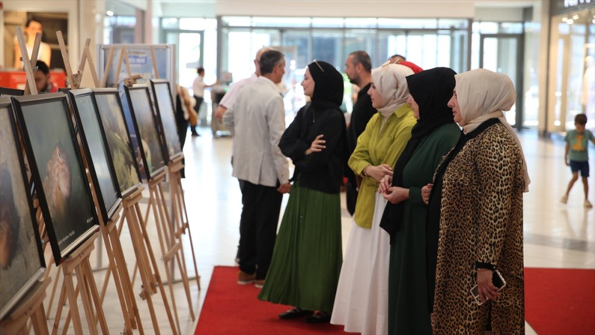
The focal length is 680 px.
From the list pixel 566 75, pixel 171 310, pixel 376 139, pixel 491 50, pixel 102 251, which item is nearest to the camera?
pixel 376 139

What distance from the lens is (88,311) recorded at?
2.42 meters

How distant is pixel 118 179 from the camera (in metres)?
3.08

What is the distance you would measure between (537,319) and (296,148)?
78.8 inches

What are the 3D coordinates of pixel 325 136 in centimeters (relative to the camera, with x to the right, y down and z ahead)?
(17, -19, 427)

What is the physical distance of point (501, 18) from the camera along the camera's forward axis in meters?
23.5

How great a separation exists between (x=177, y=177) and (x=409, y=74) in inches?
84.5

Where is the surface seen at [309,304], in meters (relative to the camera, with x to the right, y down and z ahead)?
(0.07, 0.86, 4.28)

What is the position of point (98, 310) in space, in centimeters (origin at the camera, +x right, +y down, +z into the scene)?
(-76, 55, 263)

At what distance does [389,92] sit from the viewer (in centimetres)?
358

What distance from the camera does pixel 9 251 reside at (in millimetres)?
1663

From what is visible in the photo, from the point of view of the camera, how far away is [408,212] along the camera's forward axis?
3.32 metres

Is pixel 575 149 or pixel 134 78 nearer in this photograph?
pixel 134 78

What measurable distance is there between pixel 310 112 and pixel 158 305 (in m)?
1.71

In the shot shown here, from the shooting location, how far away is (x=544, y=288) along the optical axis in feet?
17.4

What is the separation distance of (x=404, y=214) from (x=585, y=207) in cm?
662

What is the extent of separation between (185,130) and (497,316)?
5.00 m

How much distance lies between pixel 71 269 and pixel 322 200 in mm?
2235

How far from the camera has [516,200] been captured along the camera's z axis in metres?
2.59

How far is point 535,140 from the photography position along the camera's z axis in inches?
778

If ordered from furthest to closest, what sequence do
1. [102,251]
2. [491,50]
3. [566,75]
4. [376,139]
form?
[491,50] → [566,75] → [102,251] → [376,139]

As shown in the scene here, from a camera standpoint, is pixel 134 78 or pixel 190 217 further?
pixel 190 217

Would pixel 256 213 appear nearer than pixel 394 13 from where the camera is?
Yes
